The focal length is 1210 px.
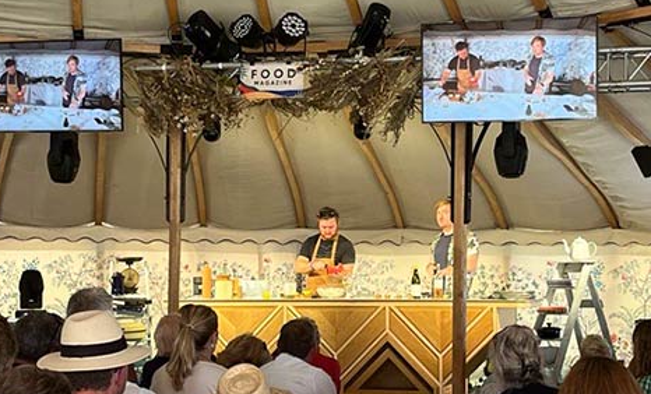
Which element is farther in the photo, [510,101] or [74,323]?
[510,101]

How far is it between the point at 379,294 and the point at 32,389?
365 inches

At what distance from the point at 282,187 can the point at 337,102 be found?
327cm

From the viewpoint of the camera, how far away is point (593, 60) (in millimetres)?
7888

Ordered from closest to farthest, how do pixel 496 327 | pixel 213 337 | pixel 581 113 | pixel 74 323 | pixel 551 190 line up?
1. pixel 74 323
2. pixel 213 337
3. pixel 581 113
4. pixel 496 327
5. pixel 551 190

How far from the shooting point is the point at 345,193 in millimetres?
12059

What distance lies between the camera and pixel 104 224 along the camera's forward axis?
40.7 ft

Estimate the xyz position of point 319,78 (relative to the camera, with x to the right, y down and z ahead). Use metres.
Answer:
(-0.05, -0.85, 8.72)

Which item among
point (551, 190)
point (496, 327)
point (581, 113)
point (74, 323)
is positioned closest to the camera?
point (74, 323)

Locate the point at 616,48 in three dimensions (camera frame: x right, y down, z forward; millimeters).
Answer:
(2033, -1038, 8439)

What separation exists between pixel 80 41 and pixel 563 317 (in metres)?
5.33

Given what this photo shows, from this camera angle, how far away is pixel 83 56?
343 inches

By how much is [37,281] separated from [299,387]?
6697 millimetres

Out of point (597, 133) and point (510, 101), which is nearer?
point (510, 101)

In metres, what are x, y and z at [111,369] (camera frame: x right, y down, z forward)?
(-0.61, 0.49, 3.39)

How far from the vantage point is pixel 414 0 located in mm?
8584

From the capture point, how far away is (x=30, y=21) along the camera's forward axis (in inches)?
356

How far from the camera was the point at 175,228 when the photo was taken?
924 cm

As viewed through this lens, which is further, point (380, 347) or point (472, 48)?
point (380, 347)

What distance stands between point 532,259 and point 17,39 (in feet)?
17.6

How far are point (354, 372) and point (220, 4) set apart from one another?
3.04 m

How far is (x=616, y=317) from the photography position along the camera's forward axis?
1150 cm

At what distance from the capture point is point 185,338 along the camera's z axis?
479cm
